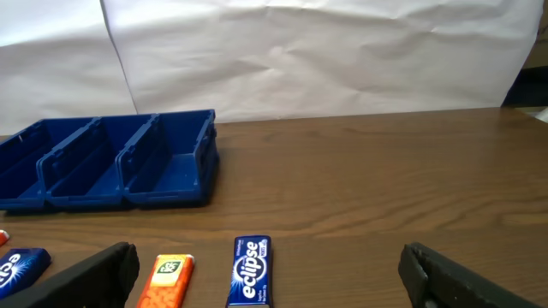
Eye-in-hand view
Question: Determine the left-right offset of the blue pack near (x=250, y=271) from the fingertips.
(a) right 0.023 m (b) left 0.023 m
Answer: b

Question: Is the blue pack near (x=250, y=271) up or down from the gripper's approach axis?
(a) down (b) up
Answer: a

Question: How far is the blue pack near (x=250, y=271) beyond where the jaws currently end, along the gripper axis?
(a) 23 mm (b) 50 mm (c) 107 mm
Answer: c

